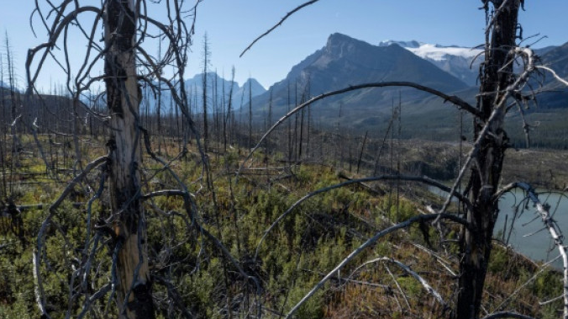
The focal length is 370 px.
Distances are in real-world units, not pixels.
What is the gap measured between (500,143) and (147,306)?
7.13ft

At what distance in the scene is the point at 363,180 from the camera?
1.76m

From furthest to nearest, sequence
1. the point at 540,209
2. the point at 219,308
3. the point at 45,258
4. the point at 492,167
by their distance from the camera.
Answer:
the point at 219,308, the point at 45,258, the point at 492,167, the point at 540,209

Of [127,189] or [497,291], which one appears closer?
[127,189]

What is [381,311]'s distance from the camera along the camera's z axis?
6.20m

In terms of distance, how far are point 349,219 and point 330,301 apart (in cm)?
437

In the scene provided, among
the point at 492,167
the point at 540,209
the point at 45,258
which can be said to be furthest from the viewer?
the point at 45,258

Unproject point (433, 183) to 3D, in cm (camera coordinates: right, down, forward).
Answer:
(75, 12, 178)

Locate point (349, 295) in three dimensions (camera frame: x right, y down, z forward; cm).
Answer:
(125, 253, 691)

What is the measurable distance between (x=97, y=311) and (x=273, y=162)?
1855 cm

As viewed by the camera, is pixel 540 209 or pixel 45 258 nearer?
pixel 540 209

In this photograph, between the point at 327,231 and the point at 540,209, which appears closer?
the point at 540,209

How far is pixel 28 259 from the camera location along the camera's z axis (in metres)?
7.67

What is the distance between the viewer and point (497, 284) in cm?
856

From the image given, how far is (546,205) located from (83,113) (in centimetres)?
253

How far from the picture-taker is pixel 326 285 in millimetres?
7496

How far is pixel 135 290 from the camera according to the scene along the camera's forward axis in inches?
89.0

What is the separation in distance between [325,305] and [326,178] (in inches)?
388

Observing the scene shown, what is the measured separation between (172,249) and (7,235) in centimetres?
903

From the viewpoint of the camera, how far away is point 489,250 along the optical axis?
1.86 meters

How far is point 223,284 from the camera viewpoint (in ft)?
23.1

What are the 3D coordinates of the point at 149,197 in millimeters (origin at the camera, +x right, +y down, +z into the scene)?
(-752, 213, 2202)

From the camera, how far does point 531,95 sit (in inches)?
53.0
